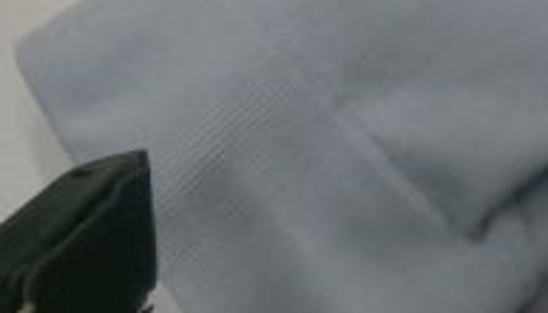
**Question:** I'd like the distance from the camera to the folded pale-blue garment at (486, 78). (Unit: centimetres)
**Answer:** Roughly 14.1 centimetres

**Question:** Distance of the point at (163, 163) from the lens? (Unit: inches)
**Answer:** Roughly 5.8 inches

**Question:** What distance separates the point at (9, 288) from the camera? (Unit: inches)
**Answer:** Roughly 2.6 inches

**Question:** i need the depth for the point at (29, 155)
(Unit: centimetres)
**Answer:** Roughly 19.2 centimetres

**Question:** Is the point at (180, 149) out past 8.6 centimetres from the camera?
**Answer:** Yes

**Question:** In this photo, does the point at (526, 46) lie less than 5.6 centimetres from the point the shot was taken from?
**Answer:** No

